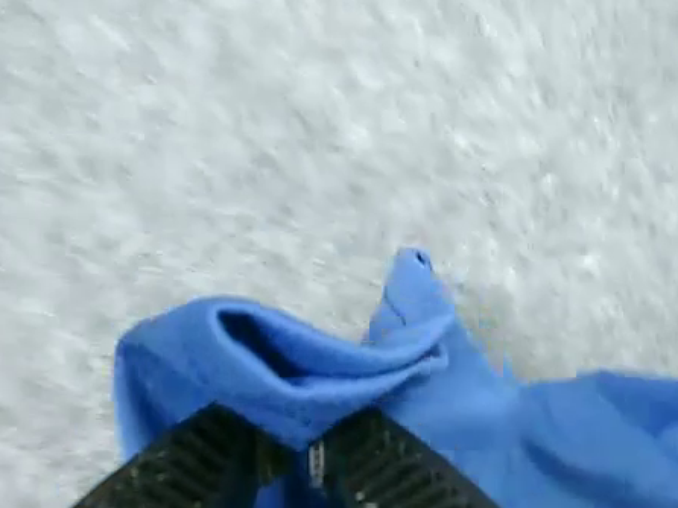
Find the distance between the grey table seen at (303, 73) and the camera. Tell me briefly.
Approximately 8.4 inches.
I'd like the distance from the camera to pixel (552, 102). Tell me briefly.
Close to 8.9 inches.
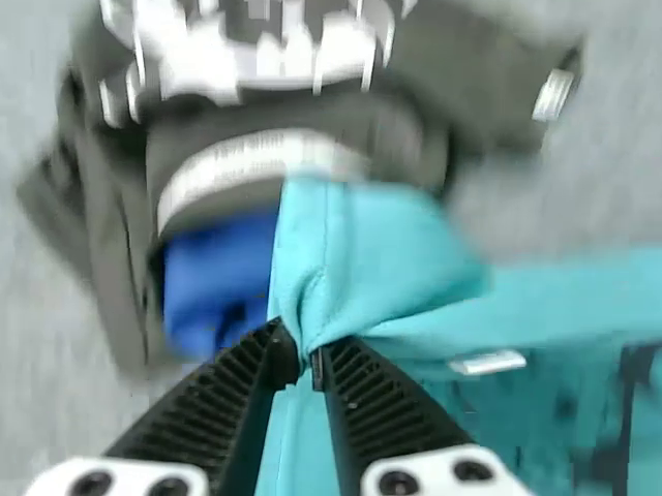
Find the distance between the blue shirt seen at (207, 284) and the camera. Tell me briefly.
Approximately 6.9 inches.
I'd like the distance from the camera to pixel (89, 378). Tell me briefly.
Close to 7.9 inches.
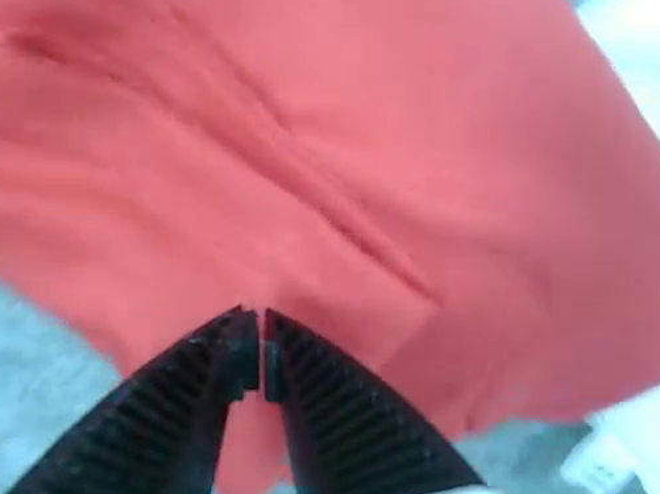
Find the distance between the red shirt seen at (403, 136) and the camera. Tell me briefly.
Approximately 5.3 inches.
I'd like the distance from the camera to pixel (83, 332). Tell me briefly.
Close to 5.4 inches.
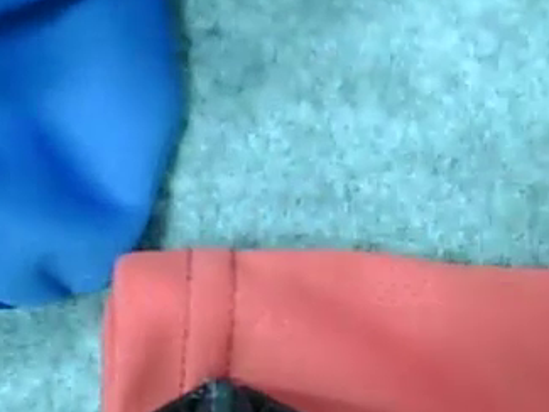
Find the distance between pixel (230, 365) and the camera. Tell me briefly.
Approximately 5.0 inches.
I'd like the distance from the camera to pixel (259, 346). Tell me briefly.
Close to 5.0 inches.
